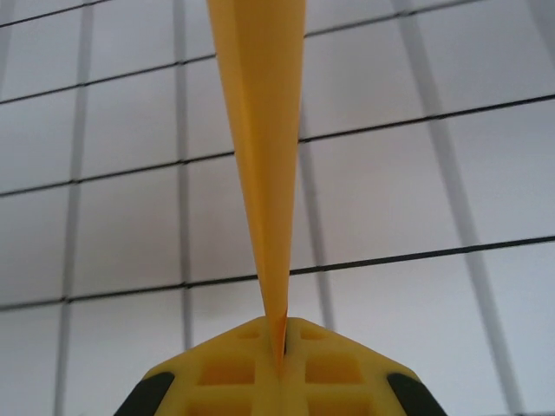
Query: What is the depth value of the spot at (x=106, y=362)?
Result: roughly 24.7 centimeters
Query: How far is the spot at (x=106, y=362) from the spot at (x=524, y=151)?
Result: roughly 33.4 centimeters
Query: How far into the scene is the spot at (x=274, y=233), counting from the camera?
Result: roughly 6.2 centimeters
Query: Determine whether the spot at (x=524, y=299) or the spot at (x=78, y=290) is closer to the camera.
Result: the spot at (x=524, y=299)
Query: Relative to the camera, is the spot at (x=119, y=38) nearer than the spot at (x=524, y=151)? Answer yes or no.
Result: no
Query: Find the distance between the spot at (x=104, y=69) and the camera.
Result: roughly 32.6 centimeters
